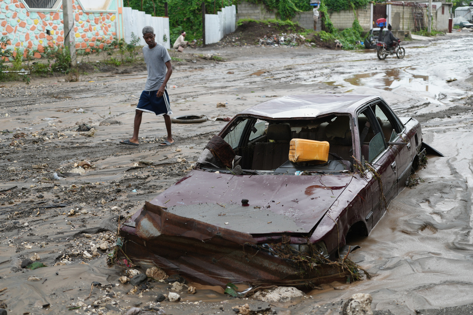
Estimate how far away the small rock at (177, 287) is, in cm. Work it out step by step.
Endpoints: (171, 284), (185, 284)
Real size ≈ 9.0 cm
Apparent size = 185 - 171 = 14 px
Focal length ≈ 660 px
Depth = focal length * real size / apparent size = 660 * 9.0 / 14 = 424.3 cm
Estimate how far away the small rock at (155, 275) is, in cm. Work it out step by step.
Endpoints: (146, 269), (167, 277)
Real size ≈ 14.7 cm
Apparent size = sqrt((167 - 146)^2 + (277 - 269)^2) = 22 px
Depth = focal length * real size / apparent size = 660 * 14.7 / 22 = 441.0 cm
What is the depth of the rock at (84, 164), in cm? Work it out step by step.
Endpoints: (79, 161), (90, 166)
Real size ≈ 14.6 cm
Apparent size = sqrt((90 - 79)^2 + (166 - 161)^2) = 12 px
Depth = focal length * real size / apparent size = 660 * 14.6 / 12 = 803.0 cm
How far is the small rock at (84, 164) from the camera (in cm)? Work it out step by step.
Endpoints: (79, 161), (90, 166)
Real size ≈ 14.7 cm
Apparent size = sqrt((90 - 79)^2 + (166 - 161)^2) = 12 px
Depth = focal length * real size / apparent size = 660 * 14.7 / 12 = 808.5 cm
